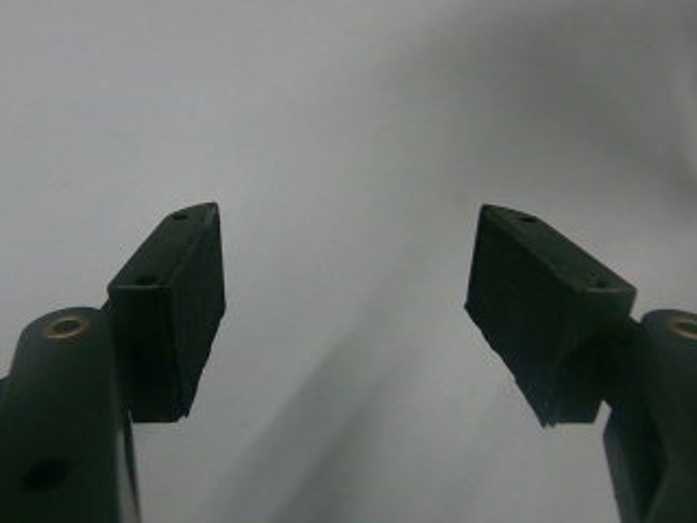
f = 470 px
**What's the depth of the point at <630, 144> in this frame? Give it in metres.**
0.219 meters.

**Which is farther away in this picture, the point at <560, 493> or the point at <536, 188>?**
The point at <536, 188>.

**what is distance of the point at <641, 125> to the camera
Give it in metres.**
0.228 meters.

